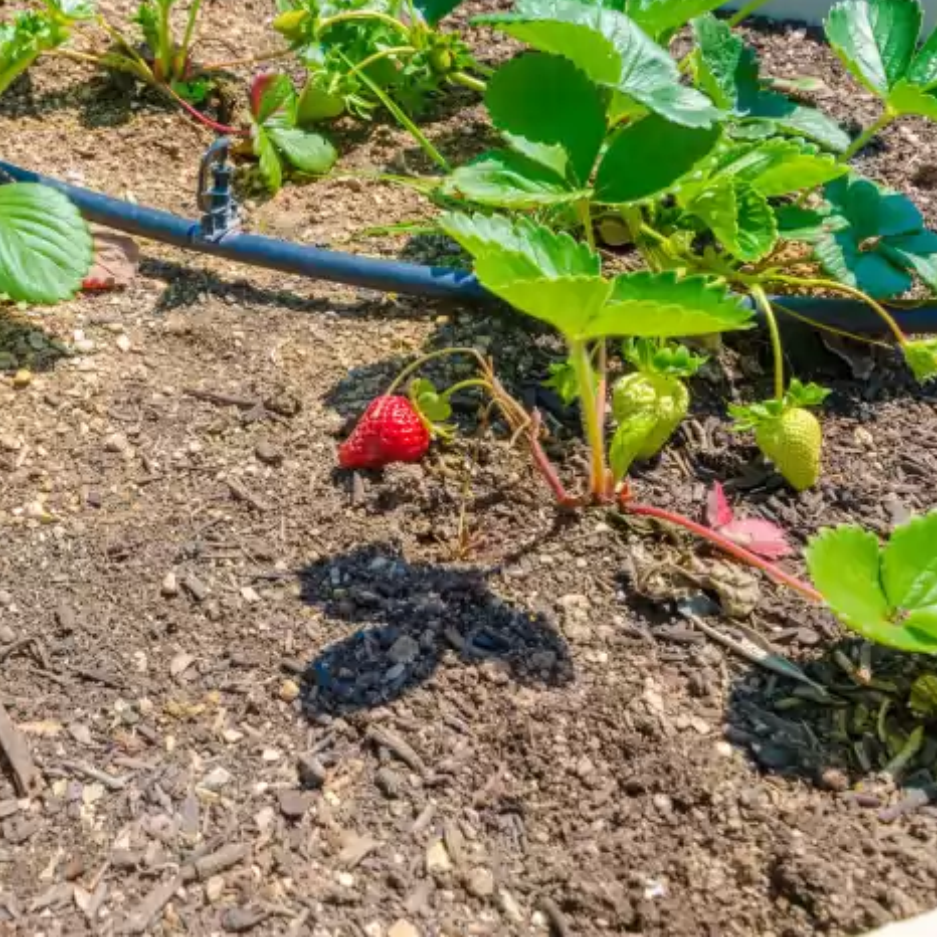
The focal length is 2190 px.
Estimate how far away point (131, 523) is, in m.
0.75
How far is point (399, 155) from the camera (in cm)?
97.8
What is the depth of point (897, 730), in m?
0.67
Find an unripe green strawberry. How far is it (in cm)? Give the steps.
Pixel: (644, 417)
Endpoints: (614, 475), (666, 375)
Span in pixels = √((666 − 614)² + (475 − 375)²) = 113 px
Actual span ≈ 3.8 cm
Distance = focal length × actual span / span in pixels = 2190 × 3.8 / 113 = 73.6 cm
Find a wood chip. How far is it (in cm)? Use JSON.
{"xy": [9, 740], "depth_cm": 66.7}
